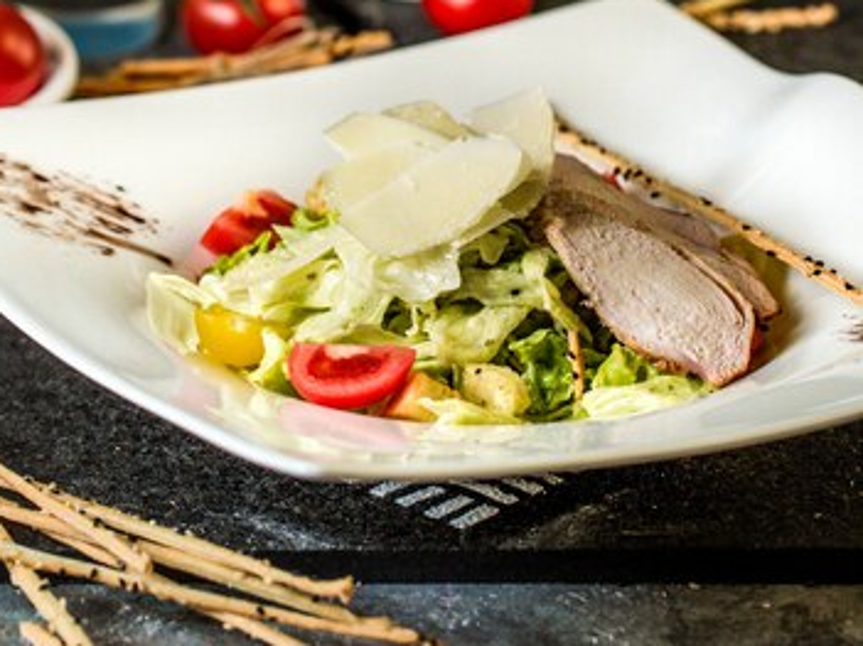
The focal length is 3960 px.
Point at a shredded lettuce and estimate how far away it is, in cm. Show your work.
Location: (433, 300)
Endpoints: (153, 276), (704, 389)
Apparent size = √((704 − 153)² + (389 − 276)²) = 562 px
True size ≈ 16.3 cm
Distance from the camera = focal length × true size ÷ apparent size = 3960 × 16.3 ÷ 562 = 114.9 cm
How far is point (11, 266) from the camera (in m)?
1.137
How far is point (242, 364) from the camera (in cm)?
115.0
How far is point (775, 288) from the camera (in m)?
1.178
